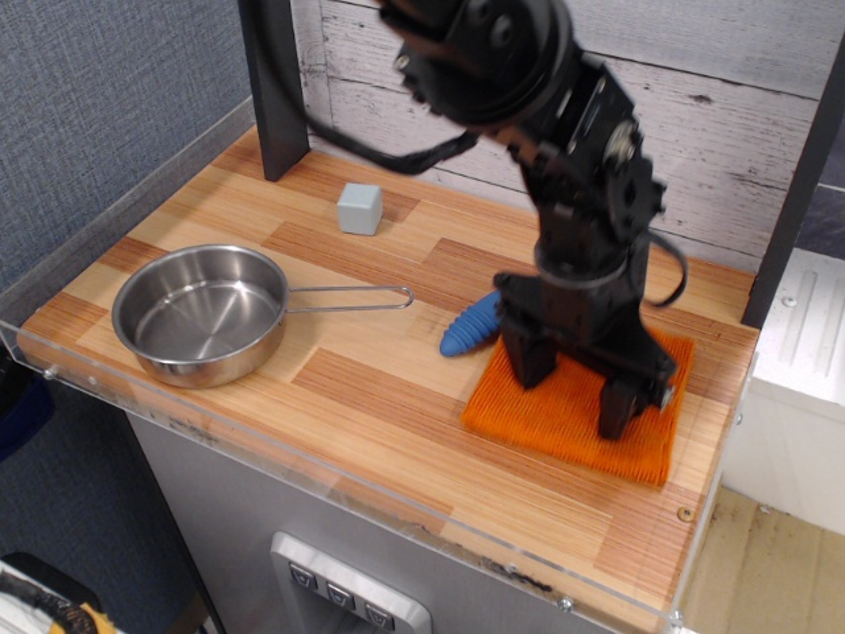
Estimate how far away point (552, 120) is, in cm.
26.6
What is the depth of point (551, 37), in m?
0.226
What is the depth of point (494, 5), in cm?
21.1
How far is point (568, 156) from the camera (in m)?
0.272
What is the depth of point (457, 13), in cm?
20.2
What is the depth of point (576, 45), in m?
0.259
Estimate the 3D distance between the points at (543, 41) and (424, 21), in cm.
3.8
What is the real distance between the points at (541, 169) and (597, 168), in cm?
2.3
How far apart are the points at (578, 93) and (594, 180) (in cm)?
3.8
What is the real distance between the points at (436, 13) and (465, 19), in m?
0.008
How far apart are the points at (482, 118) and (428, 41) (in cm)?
3.2
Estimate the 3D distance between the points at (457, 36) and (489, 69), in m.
0.019
